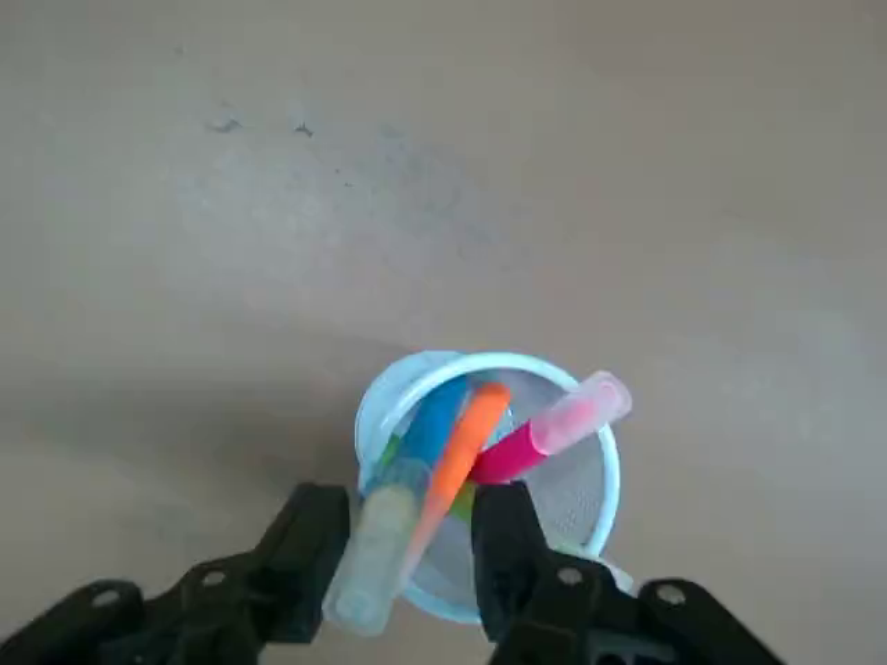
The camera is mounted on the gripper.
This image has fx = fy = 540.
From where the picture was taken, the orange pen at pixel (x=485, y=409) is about 19.3 cm away.
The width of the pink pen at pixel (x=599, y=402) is 1.6 cm.
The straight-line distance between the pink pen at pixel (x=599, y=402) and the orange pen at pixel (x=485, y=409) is 4.0 cm.
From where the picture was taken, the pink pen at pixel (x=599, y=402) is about 18.7 cm away.
